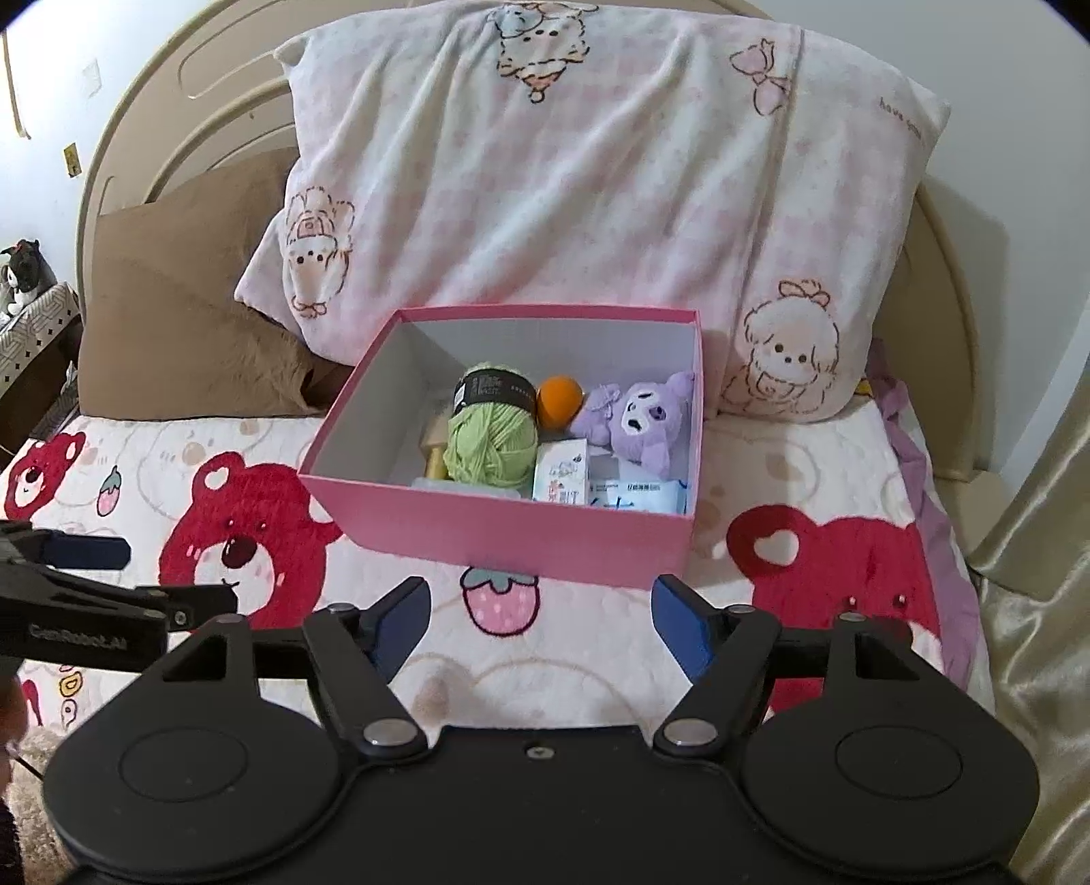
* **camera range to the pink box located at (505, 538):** 35.2 centimeters
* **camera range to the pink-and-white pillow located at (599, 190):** 38.7 centimeters
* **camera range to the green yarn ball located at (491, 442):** 40.1 centimeters
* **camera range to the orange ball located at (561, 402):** 44.7 centimeters
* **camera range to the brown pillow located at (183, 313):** 52.2 centimeters
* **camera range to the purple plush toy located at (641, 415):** 42.7 centimeters
